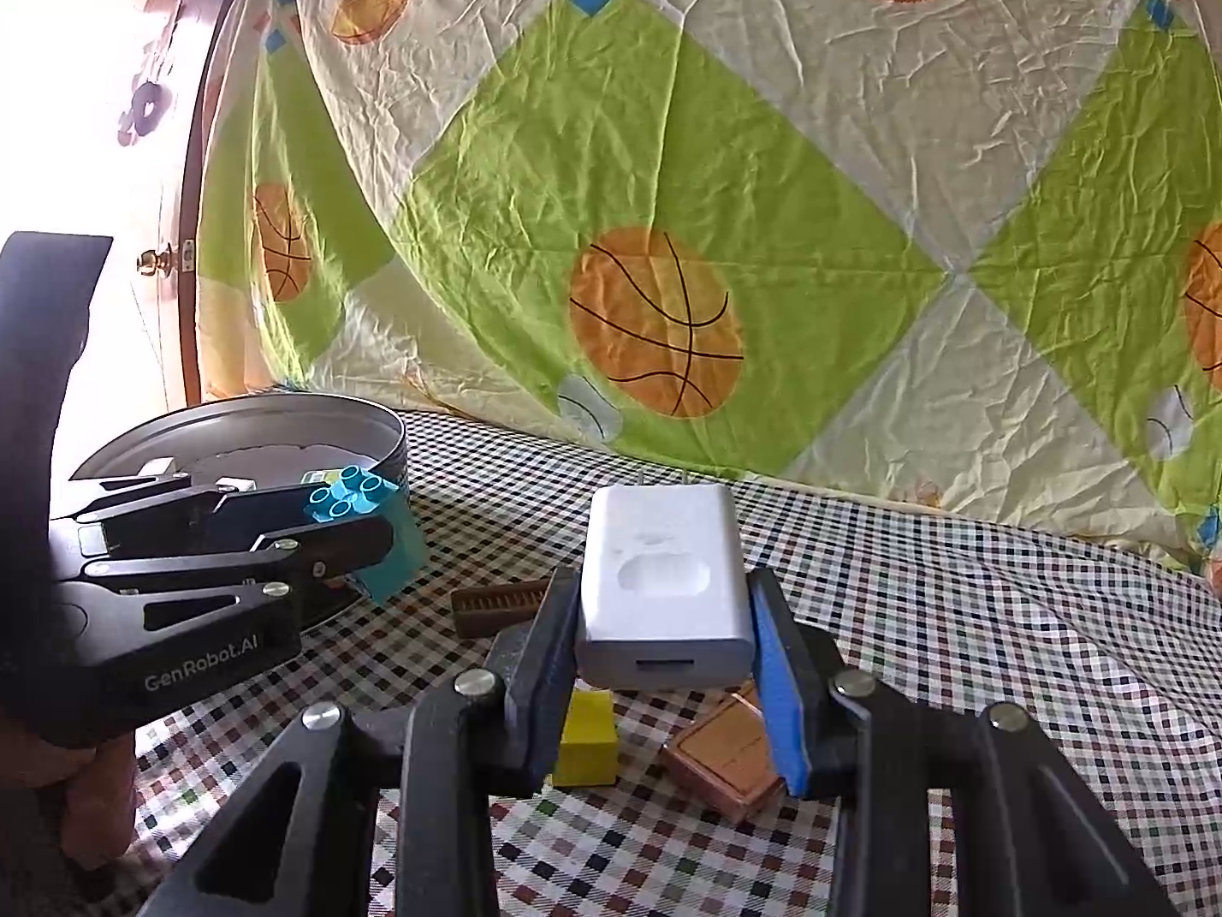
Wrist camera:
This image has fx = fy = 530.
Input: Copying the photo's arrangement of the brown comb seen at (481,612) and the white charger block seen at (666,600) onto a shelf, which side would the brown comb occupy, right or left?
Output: left
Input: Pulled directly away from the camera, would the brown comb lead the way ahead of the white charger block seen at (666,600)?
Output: yes
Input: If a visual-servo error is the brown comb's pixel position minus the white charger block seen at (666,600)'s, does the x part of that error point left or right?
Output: left
